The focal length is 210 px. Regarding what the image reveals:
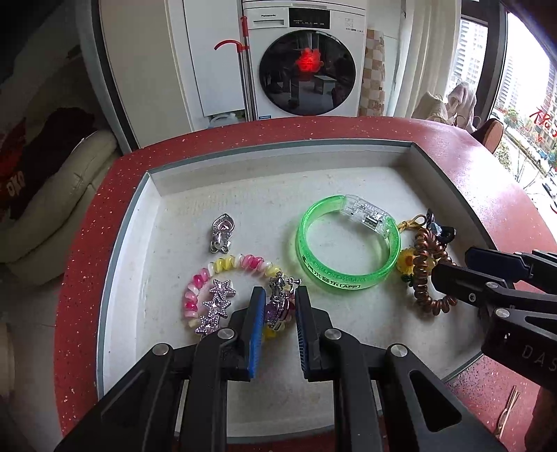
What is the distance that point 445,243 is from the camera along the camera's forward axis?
130 mm

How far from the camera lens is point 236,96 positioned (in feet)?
2.951

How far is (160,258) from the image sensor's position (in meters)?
0.155

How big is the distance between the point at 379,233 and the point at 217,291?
0.127m

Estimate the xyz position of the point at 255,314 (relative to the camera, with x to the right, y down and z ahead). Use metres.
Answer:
(-0.011, 0.034, 0.090)

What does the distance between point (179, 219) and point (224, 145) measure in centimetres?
13.4

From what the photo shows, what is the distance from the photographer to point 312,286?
5.35 inches

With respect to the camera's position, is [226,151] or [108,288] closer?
[108,288]

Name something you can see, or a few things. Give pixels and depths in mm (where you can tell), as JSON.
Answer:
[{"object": "silver heart charm", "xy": [221, 233], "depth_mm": 157}, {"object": "white tray", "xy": [122, 264], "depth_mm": 125}, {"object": "washing machine", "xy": [306, 66], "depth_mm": 786}, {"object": "star clip", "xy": [216, 306], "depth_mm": 124}, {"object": "purple heart pendant", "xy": [273, 311], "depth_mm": 120}, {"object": "cream sofa", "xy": [52, 194]}]

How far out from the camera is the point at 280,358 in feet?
0.360

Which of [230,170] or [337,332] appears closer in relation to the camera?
[337,332]

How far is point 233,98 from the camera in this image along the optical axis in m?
0.903

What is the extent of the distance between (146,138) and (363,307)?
37.14 inches

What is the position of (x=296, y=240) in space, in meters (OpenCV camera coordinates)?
(0.011, 0.002, 0.151)

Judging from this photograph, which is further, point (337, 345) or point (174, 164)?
point (174, 164)

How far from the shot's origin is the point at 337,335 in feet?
0.247

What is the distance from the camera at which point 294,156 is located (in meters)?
0.193

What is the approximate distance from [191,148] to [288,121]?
5.83 inches
